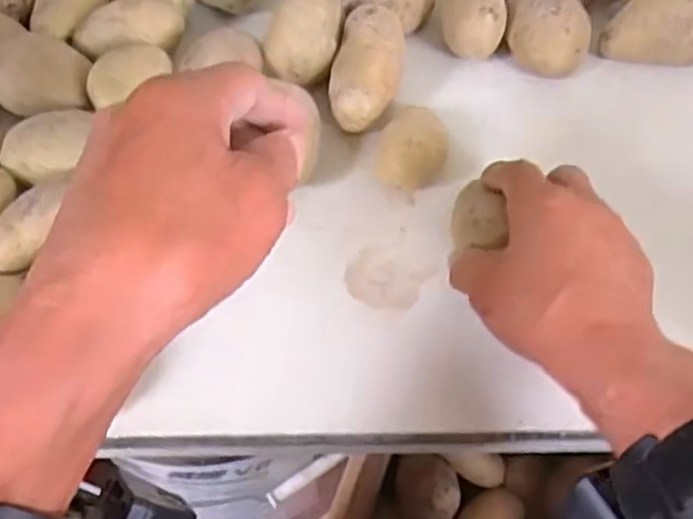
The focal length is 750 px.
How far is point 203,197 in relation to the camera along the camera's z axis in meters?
0.24

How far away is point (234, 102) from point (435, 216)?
0.23 meters

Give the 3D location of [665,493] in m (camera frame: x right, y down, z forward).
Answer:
(0.117, 0.086, 0.272)

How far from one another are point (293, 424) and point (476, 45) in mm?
296

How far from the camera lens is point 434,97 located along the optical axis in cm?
54.8

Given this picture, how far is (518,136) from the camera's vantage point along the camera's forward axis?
0.54 metres

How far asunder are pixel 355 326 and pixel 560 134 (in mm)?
217

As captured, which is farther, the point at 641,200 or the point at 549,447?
the point at 641,200

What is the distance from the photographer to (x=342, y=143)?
51.7cm

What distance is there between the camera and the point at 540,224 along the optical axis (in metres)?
0.36

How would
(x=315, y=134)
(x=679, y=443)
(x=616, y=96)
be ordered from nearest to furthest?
(x=679, y=443) < (x=315, y=134) < (x=616, y=96)

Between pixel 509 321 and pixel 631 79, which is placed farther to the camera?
pixel 631 79

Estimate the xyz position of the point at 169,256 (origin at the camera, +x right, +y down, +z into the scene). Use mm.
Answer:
(-53, -1, 226)

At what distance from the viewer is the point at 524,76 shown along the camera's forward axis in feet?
1.82

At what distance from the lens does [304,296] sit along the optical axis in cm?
45.8

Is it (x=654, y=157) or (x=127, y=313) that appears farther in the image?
(x=654, y=157)

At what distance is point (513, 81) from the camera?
556mm

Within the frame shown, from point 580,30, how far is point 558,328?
29.3 centimetres

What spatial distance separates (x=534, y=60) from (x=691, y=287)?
193 mm

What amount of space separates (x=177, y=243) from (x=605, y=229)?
0.22 metres

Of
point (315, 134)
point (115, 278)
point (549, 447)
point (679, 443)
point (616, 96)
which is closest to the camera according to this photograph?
point (115, 278)

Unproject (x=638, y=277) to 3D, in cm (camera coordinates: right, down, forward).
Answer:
(13.9, 0.8, 35.3)

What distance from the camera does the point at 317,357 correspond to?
0.44 metres
